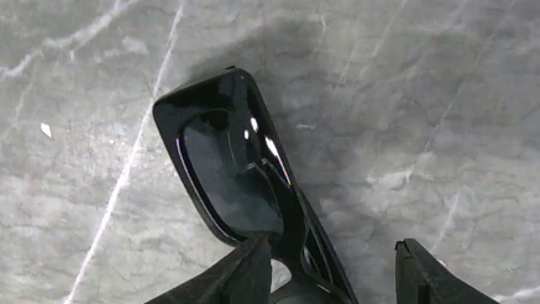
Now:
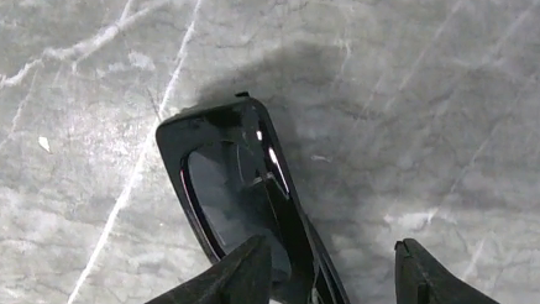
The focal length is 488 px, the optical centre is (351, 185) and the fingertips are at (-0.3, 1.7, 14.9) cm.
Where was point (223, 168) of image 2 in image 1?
[216, 142]
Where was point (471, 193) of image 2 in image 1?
[443, 150]
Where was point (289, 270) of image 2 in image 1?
[281, 230]
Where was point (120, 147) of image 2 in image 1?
[118, 129]
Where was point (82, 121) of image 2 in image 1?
[81, 107]
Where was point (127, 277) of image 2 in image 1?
[130, 254]
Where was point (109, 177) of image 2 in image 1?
[109, 158]
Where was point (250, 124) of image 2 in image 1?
[239, 96]
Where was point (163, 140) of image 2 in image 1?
[159, 118]
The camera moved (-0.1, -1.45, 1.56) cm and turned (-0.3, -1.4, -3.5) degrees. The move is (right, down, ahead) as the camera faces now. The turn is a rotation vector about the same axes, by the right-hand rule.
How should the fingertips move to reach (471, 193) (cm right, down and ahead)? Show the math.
In image 1: (443, 150)
Lens distortion: small
With the camera's turn undone = (443, 150) rotated by (0.3, 1.4, 3.5) degrees = (457, 153)
Shift in y = 153 - 193 = -40 px
Pixels from centre = 153 - 185 = -32 px
Depth = (focal length * move down - pixels from centre * move ahead) / shift = (488 * (-1.45) - (-32) * 1.56) / (-40) = (-707.6 - (-49.92)) / (-40) = -657.68 / (-40) = 16.4 cm
Right of the camera = (x - centre x) * depth / focal length = (471 - 351) * 16.4 / 488 = 4.0 cm
Down from the camera = (y - centre y) * depth / focal length = (193 - 185) * 16.4 / 488 = 0.3 cm
From the fingertips = (right, down, depth) - fingertips = (4.0, 0.3, 16.4) - (-0.3, 1.7, 14.9) = (4.3, -1.4, 1.5) cm
Is that point where the fingertips would close? no
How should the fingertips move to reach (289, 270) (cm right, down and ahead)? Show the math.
In image 1: (281, 230)
Lens distortion: small
With the camera's turn undone = (281, 230) rotated by (0.3, 1.4, 3.5) degrees = (291, 223)
Shift in y = 223 - 270 = -47 px
Pixels from centre = 223 - 185 = 38 px
Depth = (focal length * move down - pixels from centre * move ahead) / shift = (488 * (-1.45) - 38 * 1.56) / (-47) = (-707.6 - 59.28) / (-47) = -766.88 / (-47) = 16.3 cm
Right of the camera = (x - centre x) * depth / focal length = (289 - 351) * 16.3 / 488 = -2.1 cm
Down from the camera = (y - centre y) * depth / focal length = (270 - 185) * 16.3 / 488 = 2.8 cm
From the fingertips = (right, down, depth) - fingertips = (-2.1, 2.8, 16.3) - (-0.3, 1.7, 14.9) = (-1.8, 1.1, 1.4) cm
Is that point where the fingertips would close? maybe
